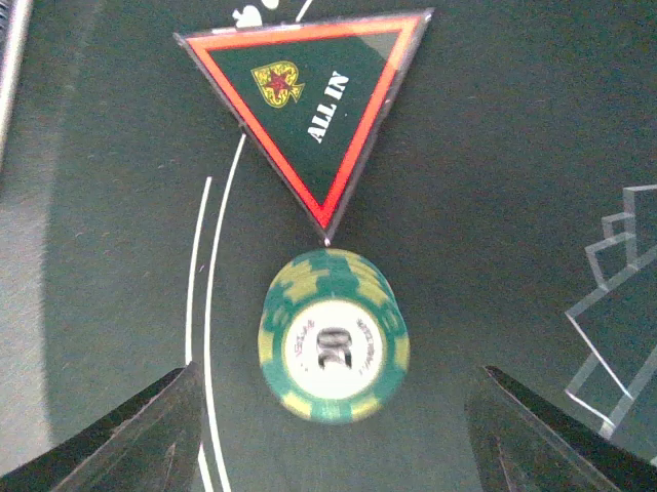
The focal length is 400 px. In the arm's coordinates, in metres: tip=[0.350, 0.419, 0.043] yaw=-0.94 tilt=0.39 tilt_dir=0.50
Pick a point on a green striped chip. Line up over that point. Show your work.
Green striped chip: pixel (332, 335)
Spot straight below the gripper: (333, 371)
Offset right in the picture ≈ 0.000 m
Offset up in the picture ≈ 0.010 m
Picture right, in the arm's axes = (cos(yaw), sin(yaw)) = (cos(-0.94), sin(-0.94)) = (0.590, -0.808)
Picture up, in the arm's axes = (-sin(yaw), cos(yaw)) = (0.808, 0.590)
Move = offset right · picture right + offset up · picture up = 0.000 · (0.590, -0.808) + 0.010 · (0.808, 0.590) = (0.008, 0.006) m
New position = tip + move = (0.350, 0.419) + (0.008, 0.006) = (0.358, 0.425) m
Length of the move = √(0.008² + 0.006²) = 0.010 m
Lined up before the move (within 0.02 m)? 0.010 < 0.02, so yes
